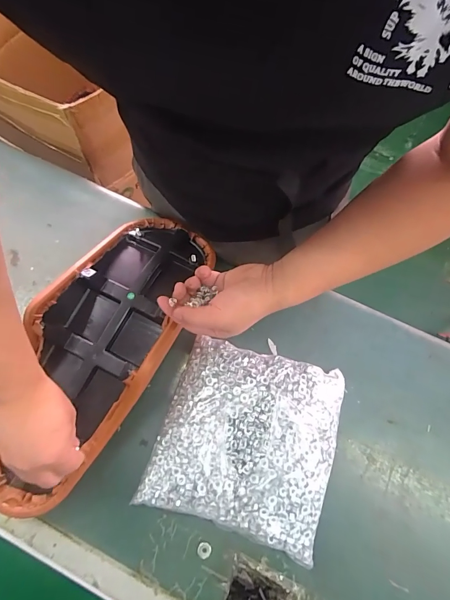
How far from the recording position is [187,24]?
0.286 metres

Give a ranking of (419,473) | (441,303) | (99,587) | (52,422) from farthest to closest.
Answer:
(441,303) → (419,473) → (99,587) → (52,422)

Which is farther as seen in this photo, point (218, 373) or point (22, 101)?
point (22, 101)

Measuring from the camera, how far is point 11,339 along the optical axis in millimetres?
346

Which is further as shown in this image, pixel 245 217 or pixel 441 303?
pixel 441 303

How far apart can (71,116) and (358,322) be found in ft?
2.106

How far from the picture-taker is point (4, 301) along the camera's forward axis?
339 millimetres

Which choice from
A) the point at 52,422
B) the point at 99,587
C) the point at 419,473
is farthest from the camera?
the point at 419,473

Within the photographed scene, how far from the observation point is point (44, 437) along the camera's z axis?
1.183 feet

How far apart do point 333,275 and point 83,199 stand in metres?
0.513

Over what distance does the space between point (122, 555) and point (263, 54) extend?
23.14 inches

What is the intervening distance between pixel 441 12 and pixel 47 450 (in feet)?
1.450

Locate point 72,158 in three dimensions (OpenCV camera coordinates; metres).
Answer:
(-0.337, -0.312, 0.770)

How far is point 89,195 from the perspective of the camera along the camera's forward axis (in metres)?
0.672

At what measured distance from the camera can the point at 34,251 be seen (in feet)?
2.002

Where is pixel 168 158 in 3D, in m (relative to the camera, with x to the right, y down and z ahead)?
(-0.057, -0.141, 0.350)

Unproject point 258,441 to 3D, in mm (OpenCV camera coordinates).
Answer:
(46, 195, 482)

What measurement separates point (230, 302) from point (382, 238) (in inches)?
6.58

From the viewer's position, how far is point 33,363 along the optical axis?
1.197ft

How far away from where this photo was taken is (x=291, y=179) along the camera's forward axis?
339mm

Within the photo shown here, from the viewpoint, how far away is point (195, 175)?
0.357 meters

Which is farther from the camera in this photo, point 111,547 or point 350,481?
point 350,481

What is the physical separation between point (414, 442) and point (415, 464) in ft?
0.099
